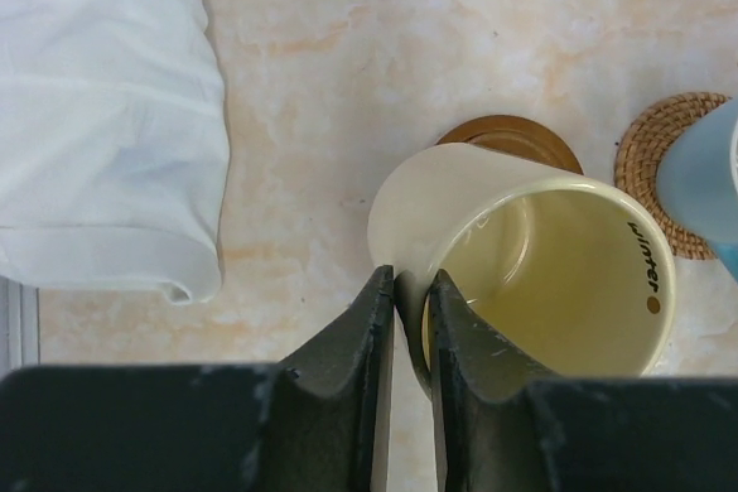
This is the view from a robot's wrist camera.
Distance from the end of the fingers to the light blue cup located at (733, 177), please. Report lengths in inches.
about 6.1 inches
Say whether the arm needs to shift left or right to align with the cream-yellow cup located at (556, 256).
right
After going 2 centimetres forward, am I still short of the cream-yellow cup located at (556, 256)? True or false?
true
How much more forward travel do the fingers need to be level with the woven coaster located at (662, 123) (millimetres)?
about 170 millimetres
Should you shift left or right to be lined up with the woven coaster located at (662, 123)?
right
